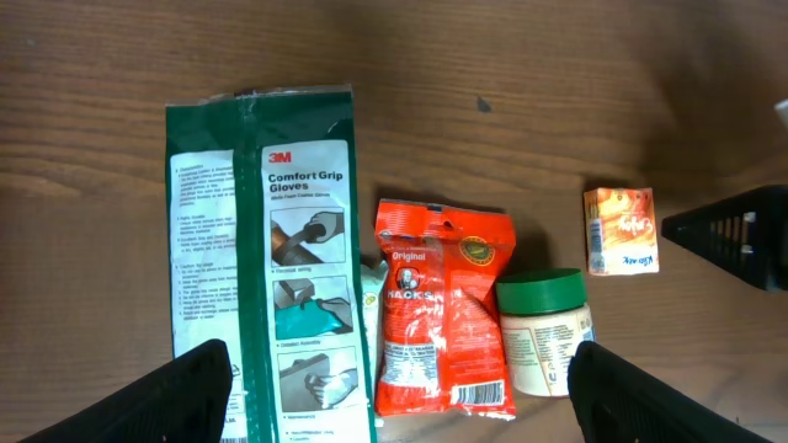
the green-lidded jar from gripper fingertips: 214 mm
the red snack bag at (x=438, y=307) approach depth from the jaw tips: 165 mm
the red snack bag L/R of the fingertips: right
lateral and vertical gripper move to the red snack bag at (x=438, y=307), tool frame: right: 31 mm, down: 112 mm
